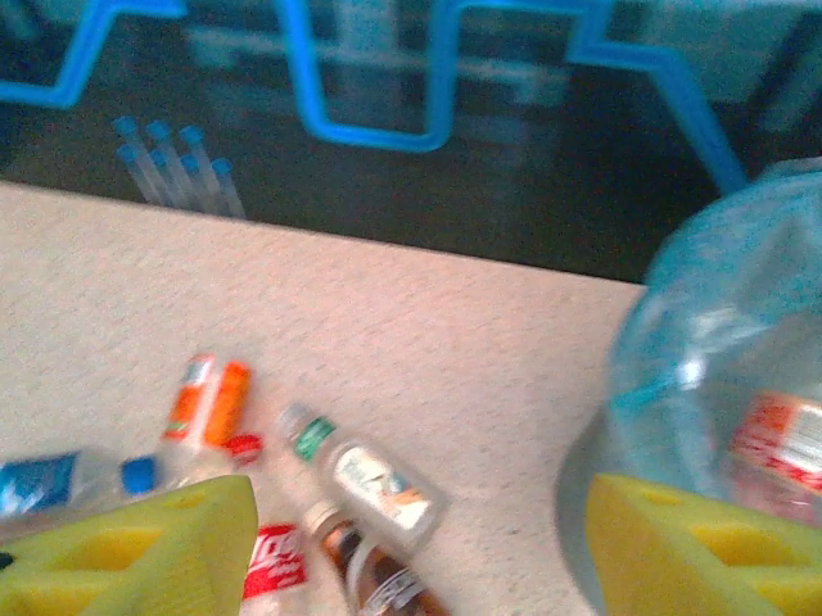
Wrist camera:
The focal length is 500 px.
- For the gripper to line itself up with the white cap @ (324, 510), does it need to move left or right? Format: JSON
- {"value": "left"}
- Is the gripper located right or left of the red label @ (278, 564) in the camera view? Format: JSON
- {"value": "right"}
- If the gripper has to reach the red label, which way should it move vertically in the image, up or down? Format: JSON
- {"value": "down"}
